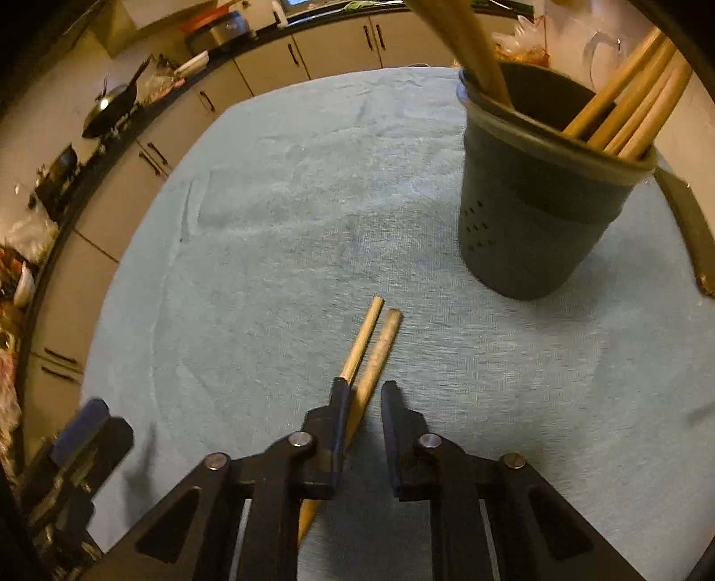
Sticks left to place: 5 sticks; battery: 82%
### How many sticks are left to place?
5 sticks

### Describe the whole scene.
A black gripper is reaching toward two thin wooden sticks lying on a cloth-covered table. A dark cup holding more wooden sticks stands nearby. Kitchen cabinets and a cluttered counter run along the background.

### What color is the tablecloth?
Blue

### quick q: the surface at (163,376) under 0.09 metres from the cam? (yes/no)
No

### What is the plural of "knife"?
The plural of "knife" is "knives".

### What distance is the dark holder located at (532,214) from the camera at?
About 0.075 metres from the camera.

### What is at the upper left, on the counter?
A dark pan

